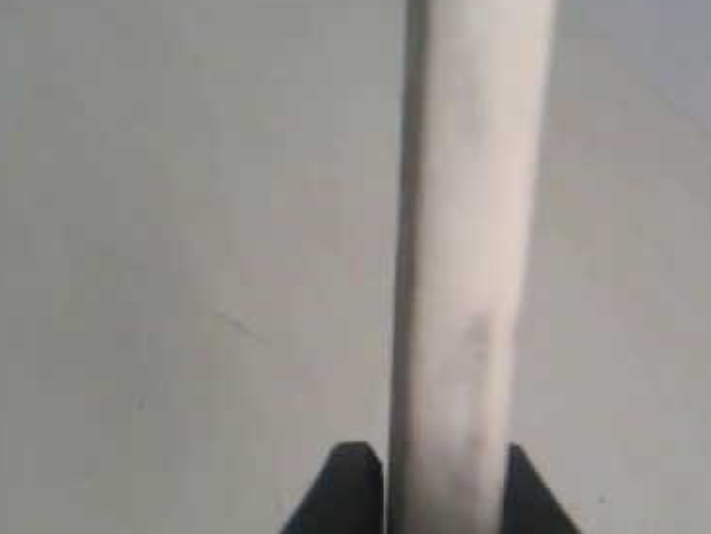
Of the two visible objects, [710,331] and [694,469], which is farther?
[710,331]

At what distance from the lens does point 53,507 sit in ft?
1.38

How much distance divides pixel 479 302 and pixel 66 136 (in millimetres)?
585

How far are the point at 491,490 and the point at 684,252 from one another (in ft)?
1.70

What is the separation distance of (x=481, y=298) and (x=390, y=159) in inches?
21.75

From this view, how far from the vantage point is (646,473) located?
44.9cm

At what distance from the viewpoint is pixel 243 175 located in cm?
60.3

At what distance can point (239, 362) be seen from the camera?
487mm

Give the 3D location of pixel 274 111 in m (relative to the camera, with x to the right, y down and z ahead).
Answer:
(-0.056, -0.107, 0.659)

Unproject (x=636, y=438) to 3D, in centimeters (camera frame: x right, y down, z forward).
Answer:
(13.8, 8.5, 46.4)

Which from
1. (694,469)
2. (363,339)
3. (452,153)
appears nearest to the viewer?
(452,153)

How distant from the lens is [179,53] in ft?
2.32

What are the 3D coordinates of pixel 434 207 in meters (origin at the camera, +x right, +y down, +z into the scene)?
(0.006, -0.005, 0.074)

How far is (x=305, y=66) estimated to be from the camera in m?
0.70

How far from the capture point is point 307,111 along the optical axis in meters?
0.66

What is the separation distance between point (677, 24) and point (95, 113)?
0.41 m

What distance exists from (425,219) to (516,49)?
1.5 centimetres

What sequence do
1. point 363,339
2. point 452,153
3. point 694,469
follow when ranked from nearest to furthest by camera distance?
point 452,153 → point 694,469 → point 363,339

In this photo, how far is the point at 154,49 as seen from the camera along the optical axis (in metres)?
0.71

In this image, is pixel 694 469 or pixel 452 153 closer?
pixel 452 153

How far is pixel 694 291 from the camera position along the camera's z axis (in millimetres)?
546

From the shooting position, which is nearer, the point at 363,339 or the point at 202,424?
the point at 202,424
